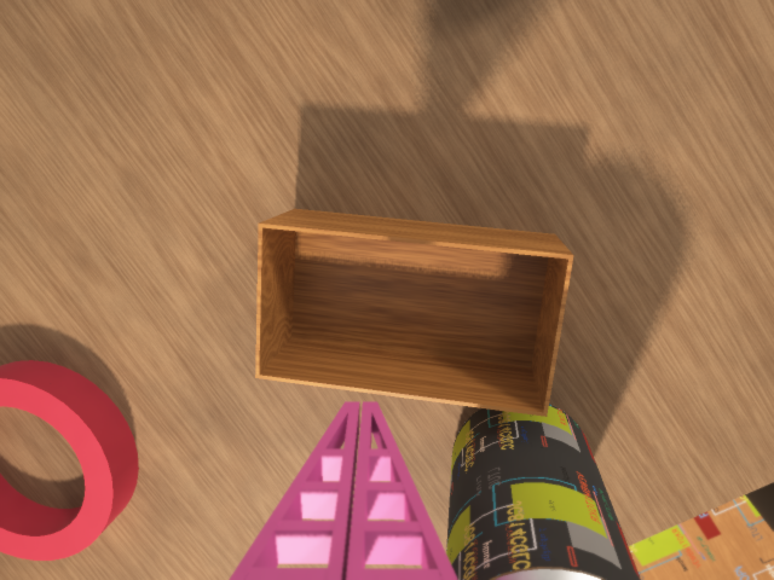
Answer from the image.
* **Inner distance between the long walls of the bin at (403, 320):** 6.2 cm
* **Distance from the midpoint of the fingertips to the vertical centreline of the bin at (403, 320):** 1.9 cm
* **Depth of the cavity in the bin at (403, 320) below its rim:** 4.7 cm
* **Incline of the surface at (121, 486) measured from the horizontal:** 90°
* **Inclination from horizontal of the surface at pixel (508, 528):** 90°
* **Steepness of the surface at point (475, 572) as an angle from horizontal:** 90°
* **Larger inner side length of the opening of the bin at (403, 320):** 11.6 cm
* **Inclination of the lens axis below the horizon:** 73°
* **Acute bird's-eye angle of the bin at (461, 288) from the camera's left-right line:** 5°
